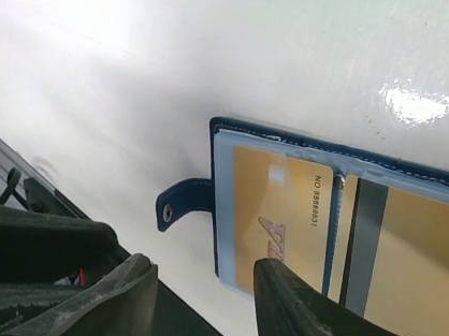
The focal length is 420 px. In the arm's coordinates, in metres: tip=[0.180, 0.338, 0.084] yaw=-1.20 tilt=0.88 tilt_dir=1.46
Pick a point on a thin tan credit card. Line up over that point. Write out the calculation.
Thin tan credit card: at (281, 191)
Where the gripper would land: (311, 204)
Gap right in the picture ~ -0.017 m
Gap up in the picture ~ 0.001 m
Picture right, in the arm's axes = (cos(yaw), sin(yaw)) = (cos(-1.20), sin(-1.20)) = (0.362, -0.932)
Picture up, in the arm's axes = (-sin(yaw), cos(yaw)) = (0.932, 0.362)
Move = gap right * picture right + gap up * picture up = -0.017 * (0.362, -0.932) + 0.001 * (0.932, 0.362) = (-0.005, 0.016) m
New position = tip + move = (0.180, 0.338) + (-0.005, 0.016) = (0.175, 0.354) m
Length of the move = sqrt((-0.005)**2 + 0.016**2) = 0.017 m
Lined up to begin with (within 0.02 m)? 0.017 < 0.02, so yes
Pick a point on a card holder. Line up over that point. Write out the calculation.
Card holder: at (426, 251)
Where the gripper would land: (311, 204)
Gap right in the picture ~ 0.051 m
Gap up in the picture ~ 0.001 m
Picture right, in the arm's axes = (cos(yaw), sin(yaw)) = (cos(-1.20), sin(-1.20)) = (0.362, -0.932)
Picture up, in the arm's axes = (-sin(yaw), cos(yaw)) = (0.932, 0.362)
Move = gap right * picture right + gap up * picture up = 0.051 * (0.362, -0.932) + 0.001 * (0.932, 0.362) = (0.019, -0.047) m
New position = tip + move = (0.180, 0.338) + (0.019, -0.047) = (0.199, 0.291) m
Length of the move = sqrt(0.019**2 + (-0.047)**2) = 0.051 m
Lined up to begin with (within 0.02 m)? 0.051 >= 0.02, so no
